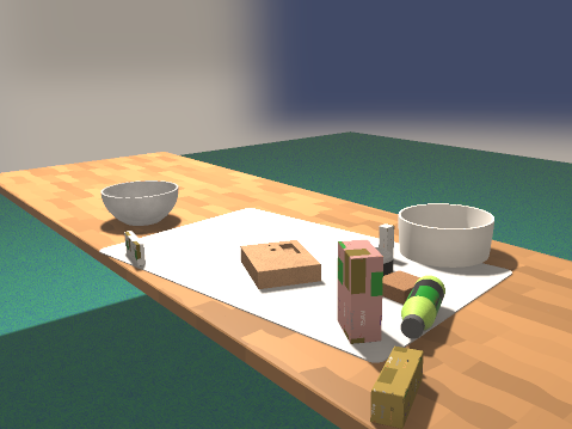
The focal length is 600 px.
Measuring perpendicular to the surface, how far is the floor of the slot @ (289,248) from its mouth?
0.9 cm
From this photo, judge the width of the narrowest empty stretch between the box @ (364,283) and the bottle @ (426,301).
2.5 cm
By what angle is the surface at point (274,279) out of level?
90°
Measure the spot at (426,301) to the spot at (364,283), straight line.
10.5 cm
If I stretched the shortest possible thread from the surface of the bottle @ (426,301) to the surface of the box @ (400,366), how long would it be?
7.9 cm
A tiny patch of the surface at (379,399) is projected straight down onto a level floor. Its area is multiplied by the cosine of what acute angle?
90°
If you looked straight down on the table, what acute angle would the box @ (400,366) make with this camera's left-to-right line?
66°
